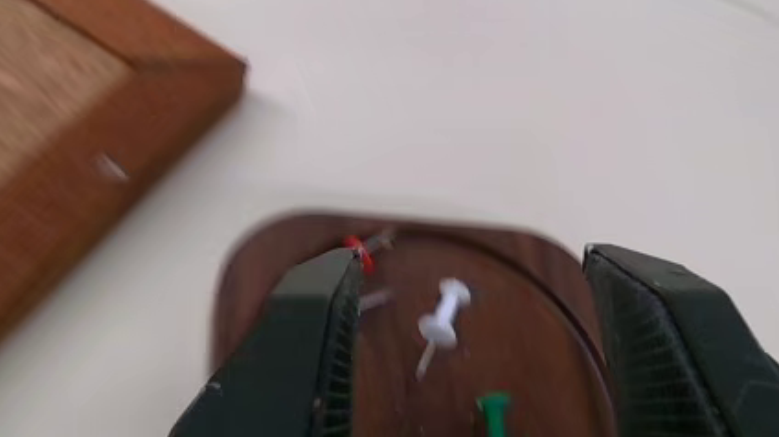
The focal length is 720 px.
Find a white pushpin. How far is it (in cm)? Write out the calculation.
Pixel: (438, 329)
Opposite edges: (423, 375), (453, 280)
Size in the image = sqrt((453 - 423)**2 + (375 - 280)**2) = 100 px
True size ~ 2.3 cm
Distance = focal length * true size / size in the image = 720 * 2.3 / 100 = 16.6 cm
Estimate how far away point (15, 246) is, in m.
0.133
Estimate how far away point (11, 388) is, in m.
0.127
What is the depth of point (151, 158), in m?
0.152
